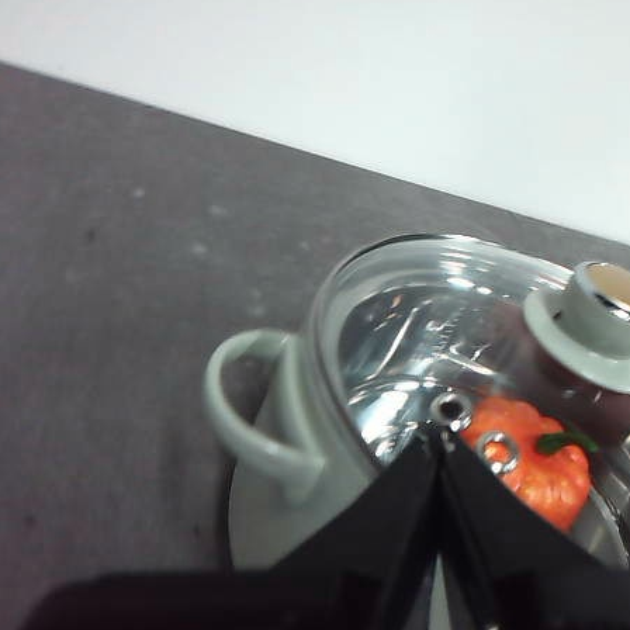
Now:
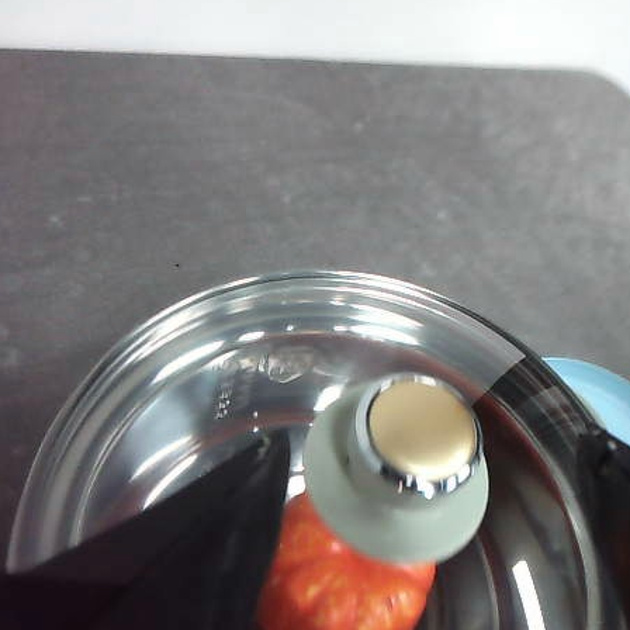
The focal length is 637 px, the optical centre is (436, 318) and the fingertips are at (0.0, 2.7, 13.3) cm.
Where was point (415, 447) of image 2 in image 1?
[619, 295]
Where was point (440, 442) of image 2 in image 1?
out of view
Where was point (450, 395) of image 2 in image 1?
out of view
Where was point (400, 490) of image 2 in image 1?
[608, 310]
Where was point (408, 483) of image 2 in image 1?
[614, 308]
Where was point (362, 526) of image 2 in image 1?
[568, 347]
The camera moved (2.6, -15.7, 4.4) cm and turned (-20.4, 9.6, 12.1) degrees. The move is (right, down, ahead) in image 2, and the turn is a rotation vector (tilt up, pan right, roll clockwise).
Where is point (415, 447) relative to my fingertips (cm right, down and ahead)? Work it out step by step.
Same point in image 1: (619, 295)
Lens distortion: small
Without the rotation = (619, 295) rotated by (20.4, -9.6, -12.1) degrees = (484, 31)
Shift in y = 31 - 447 = -416 px
Pixels from centre = 31 - 318 = -287 px
Depth = (focal length * move down - pixels from centre * move ahead) / shift = (637 * (-15.7) - (-287) * 4.4) / (-416) = (-10000.9 - (-1262.8)) / (-416) = -8738.1 / (-416) = 21.0 cm
Right of the camera = (x - centre x) * depth / focal length = (415 - 436) * 21.0 / 637 = -0.7 cm
Down from the camera = (y - centre y) * depth / focal length = (447 - 318) * 21.0 / 637 = 4.3 cm
Offset = (right, down, depth) - fingertips = (-0.7, 4.3, 21.0) - (0.0, 2.7, 13.3) = (-0.7, 1.6, 7.7) cm
Is that point where the fingertips would close? no
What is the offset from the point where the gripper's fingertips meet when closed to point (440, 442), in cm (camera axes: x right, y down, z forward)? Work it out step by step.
Same point in image 1: out of view, so can't triangulate
Depth ≈ 21.7 cm
Right of the camera = (x - centre x) * depth / focal length = (440 - 436) * 21.7 / 637 = 0.1 cm
Down from the camera = (y - centre y) * depth / focal length = (442 - 318) * 21.7 / 637 = 4.2 cm
Offset = (right, down, depth) - fingertips = (0.1, 4.2, 21.7) - (0.0, 2.7, 13.3) = (0.1, 1.5, 8.4) cm
Is that point where the fingertips would close? no
